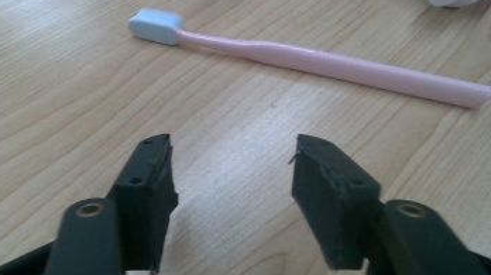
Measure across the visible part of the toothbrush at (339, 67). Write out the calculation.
True size ≈ 18.7 cm
Opposite edges: (130, 19), (485, 101)
Apparent size = √((485 − 130)² + (101 − 19)²) = 364 px
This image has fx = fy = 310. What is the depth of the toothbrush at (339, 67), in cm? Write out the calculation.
Depth = focal length × true size ÷ apparent size = 310 × 18.7 ÷ 364 = 15.9 cm
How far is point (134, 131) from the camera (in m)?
0.15
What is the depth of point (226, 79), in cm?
16.3
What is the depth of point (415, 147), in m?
0.15
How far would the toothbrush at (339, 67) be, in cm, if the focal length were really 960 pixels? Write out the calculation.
Depth = focal length × true size ÷ apparent size = 960 × 18.7 ÷ 364 = 49.3 cm
